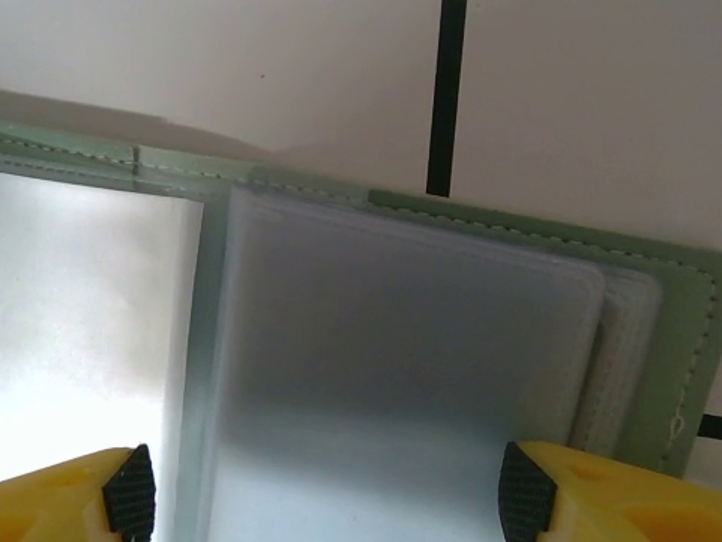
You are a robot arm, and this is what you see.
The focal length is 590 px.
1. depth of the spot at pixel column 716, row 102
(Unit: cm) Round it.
9 cm, roughly.
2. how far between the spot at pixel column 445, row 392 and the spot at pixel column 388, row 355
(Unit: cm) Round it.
I'd say 1 cm.
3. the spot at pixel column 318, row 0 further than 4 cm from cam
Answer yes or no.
yes
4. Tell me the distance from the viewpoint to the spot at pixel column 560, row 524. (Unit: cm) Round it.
Its depth is about 7 cm.
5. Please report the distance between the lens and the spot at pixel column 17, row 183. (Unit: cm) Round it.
11 cm from the camera.
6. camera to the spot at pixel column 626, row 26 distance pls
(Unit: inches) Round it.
It's 4 in away.
